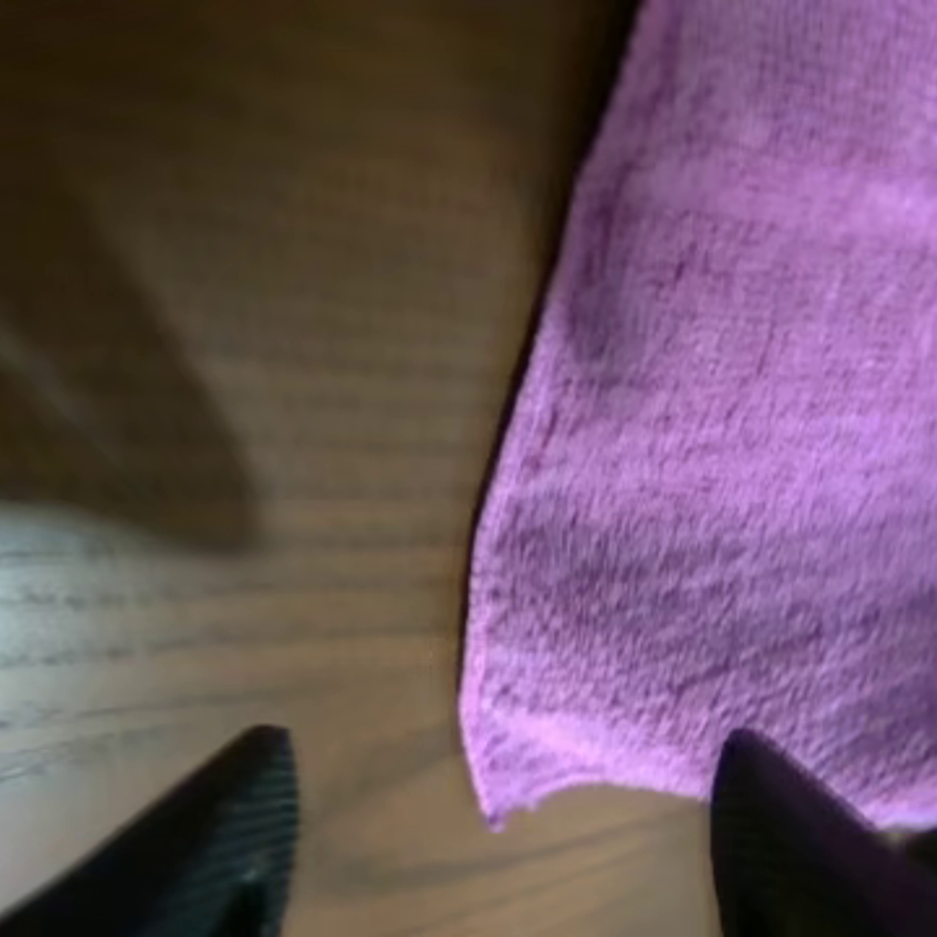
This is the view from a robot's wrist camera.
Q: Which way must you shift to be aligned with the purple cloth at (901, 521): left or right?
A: right
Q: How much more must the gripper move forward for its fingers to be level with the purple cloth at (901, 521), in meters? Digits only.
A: 0.089
